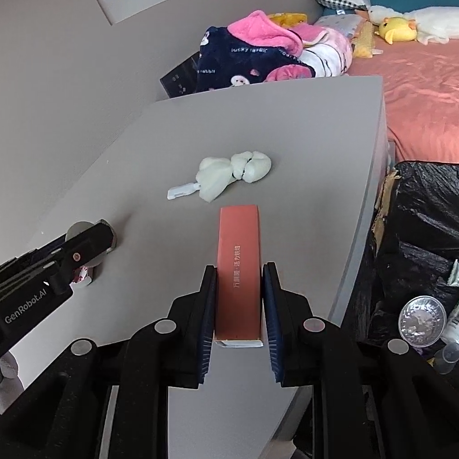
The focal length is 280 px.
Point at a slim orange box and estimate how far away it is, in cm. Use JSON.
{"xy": [239, 267], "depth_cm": 11.5}
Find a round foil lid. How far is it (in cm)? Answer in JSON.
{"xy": [421, 319], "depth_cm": 33.5}
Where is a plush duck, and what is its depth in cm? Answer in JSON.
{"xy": [430, 20], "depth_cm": 91.3}
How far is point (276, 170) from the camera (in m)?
0.273
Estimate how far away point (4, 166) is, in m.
0.342
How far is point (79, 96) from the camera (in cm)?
44.4
